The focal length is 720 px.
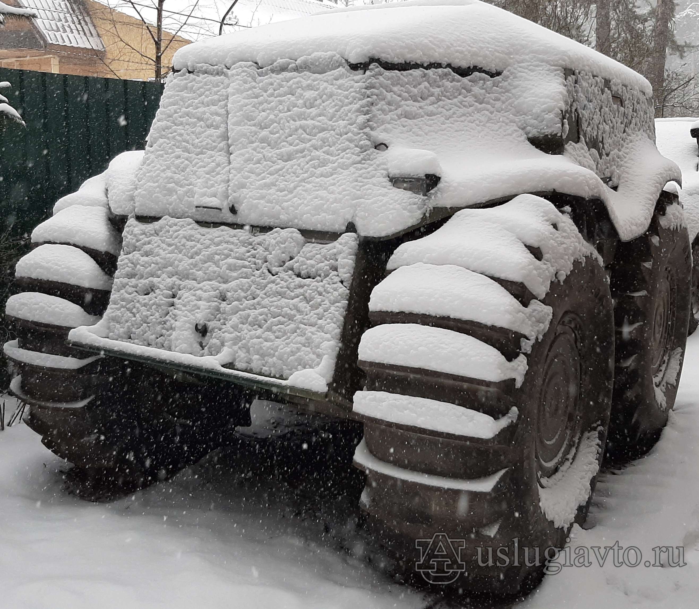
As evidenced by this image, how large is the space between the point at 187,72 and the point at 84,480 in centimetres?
180

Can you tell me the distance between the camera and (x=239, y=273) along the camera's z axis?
8.00 feet

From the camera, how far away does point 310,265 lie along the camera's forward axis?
229cm

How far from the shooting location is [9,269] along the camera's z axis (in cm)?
442

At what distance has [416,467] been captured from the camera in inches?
78.7

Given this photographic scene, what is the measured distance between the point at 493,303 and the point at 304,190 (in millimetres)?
800

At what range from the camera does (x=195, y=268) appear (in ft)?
8.30

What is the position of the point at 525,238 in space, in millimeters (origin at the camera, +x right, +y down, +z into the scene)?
(507, -191, 2080)

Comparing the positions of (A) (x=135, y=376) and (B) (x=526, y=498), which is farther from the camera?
(A) (x=135, y=376)

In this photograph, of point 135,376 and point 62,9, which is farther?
point 62,9

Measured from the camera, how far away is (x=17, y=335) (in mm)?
2928

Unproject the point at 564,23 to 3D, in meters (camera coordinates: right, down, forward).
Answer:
(3.78, -4.94, 12.72)

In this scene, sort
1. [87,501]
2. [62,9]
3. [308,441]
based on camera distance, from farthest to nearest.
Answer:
[62,9] → [308,441] → [87,501]

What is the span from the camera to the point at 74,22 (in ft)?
54.1

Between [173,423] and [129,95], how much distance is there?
3288mm

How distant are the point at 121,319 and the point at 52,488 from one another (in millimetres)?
962

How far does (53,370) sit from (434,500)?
1.63 metres

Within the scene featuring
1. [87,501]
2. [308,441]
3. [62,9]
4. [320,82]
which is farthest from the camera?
[62,9]

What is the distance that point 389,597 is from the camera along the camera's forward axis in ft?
7.59

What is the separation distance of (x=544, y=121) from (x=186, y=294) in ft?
4.56

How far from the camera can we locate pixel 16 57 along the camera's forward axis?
15625 mm

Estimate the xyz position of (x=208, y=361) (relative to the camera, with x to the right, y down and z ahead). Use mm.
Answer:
(-466, 187, 2385)

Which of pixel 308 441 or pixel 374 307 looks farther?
pixel 308 441
